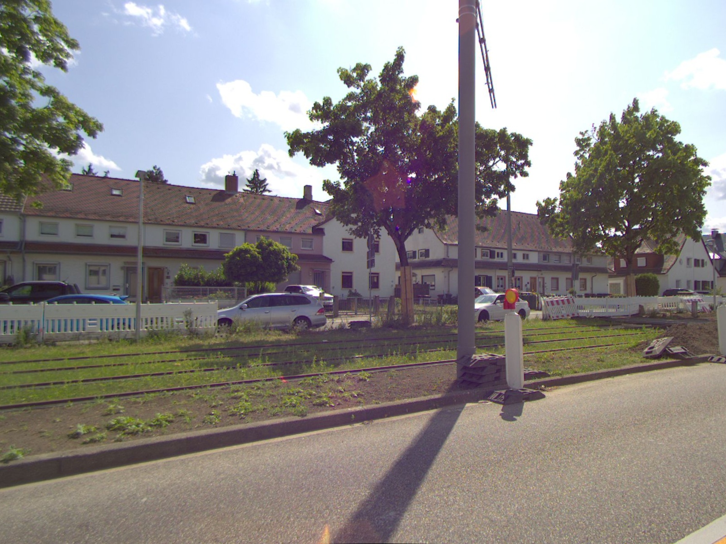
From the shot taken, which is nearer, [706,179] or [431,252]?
[706,179]

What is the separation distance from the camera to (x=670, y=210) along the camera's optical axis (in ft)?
81.7

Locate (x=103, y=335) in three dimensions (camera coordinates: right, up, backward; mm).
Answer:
(-7033, -1652, -12460)

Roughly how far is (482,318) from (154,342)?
40.8 ft

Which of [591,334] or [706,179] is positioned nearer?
[591,334]

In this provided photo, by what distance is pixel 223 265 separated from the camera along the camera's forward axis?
23.8 meters

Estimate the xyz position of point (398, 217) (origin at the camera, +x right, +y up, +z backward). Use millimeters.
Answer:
(1273, 1896, -16068)

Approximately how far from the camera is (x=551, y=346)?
11389 millimetres

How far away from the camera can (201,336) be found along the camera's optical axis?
12907mm

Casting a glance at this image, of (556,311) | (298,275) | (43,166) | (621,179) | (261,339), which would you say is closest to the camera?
(261,339)

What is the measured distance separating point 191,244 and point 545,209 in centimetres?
2355

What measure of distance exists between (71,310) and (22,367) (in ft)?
12.5

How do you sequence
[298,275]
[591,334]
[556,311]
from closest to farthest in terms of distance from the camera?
[591,334]
[556,311]
[298,275]

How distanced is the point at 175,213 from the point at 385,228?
65.3 ft

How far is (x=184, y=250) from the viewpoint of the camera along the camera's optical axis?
30.6 m

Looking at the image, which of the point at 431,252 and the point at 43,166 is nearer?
the point at 43,166

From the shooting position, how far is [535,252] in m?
47.8

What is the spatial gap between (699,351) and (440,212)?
1135 centimetres

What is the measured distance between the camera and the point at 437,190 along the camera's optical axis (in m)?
16.5

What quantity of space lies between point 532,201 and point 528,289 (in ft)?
41.0

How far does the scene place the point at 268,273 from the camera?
2387 cm

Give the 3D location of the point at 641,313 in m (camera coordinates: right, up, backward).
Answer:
(15.48, -2.21, -24.12)

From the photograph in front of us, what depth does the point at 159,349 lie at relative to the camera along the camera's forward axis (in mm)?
10875
